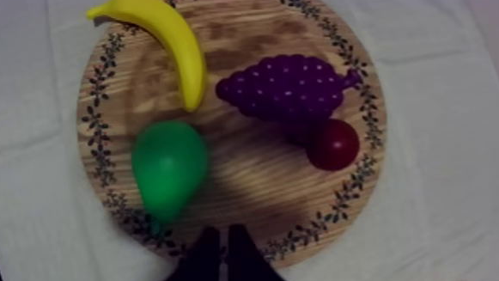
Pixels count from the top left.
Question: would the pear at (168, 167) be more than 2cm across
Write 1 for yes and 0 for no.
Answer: 1

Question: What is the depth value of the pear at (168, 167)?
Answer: ~243mm

